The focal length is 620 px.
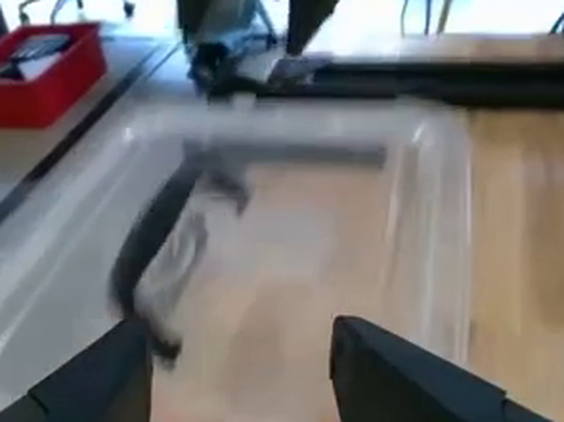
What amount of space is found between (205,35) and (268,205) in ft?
1.074

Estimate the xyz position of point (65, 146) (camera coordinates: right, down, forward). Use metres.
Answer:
(-0.775, -0.236, 2.138)

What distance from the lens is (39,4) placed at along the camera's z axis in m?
3.190

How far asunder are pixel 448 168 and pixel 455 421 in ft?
1.711

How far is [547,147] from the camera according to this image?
0.588 metres

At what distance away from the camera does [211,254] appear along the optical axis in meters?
0.501

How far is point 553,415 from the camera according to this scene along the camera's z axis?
371 mm

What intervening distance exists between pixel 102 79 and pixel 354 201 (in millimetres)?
2278

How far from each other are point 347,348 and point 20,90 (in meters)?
2.384

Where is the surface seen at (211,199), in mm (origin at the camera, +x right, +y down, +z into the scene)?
(-66, -10, 563)

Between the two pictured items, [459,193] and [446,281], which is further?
[459,193]

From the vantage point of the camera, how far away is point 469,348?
0.412 m

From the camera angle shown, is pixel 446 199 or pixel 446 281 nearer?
pixel 446 281

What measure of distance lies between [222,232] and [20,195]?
159.4cm

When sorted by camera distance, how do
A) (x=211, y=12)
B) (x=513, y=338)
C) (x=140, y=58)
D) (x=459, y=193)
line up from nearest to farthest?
(x=211, y=12), (x=513, y=338), (x=459, y=193), (x=140, y=58)

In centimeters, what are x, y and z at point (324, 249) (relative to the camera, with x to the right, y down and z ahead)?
(3.1, 3.0, 49.9)

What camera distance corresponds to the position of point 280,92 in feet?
2.275

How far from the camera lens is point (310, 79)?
70.4 cm

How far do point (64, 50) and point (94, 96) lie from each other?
0.216 metres

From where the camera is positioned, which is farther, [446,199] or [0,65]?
[0,65]

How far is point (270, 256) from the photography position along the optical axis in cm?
49.5

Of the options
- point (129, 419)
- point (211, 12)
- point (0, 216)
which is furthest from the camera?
point (0, 216)

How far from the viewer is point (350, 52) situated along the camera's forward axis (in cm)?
76.4
